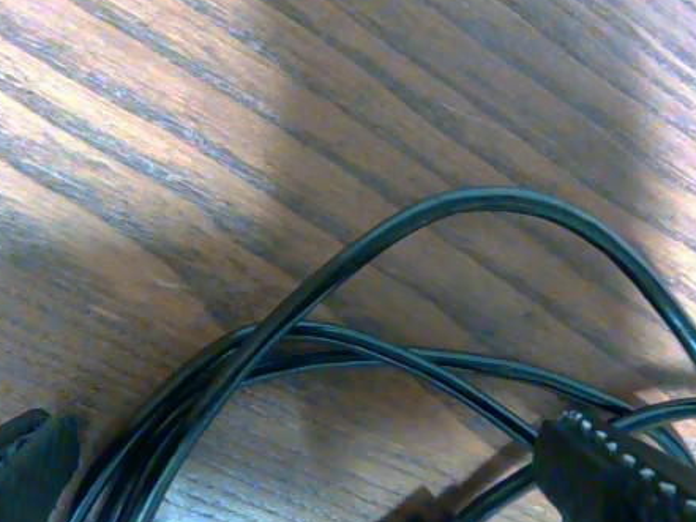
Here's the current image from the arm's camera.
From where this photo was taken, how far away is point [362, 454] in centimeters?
11.1 cm.
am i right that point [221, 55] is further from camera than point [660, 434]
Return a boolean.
False
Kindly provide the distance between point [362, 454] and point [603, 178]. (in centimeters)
Around 8.3 cm, point to point.
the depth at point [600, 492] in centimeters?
8.2 cm from the camera.
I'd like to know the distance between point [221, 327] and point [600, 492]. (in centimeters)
Just about 7.1 cm.
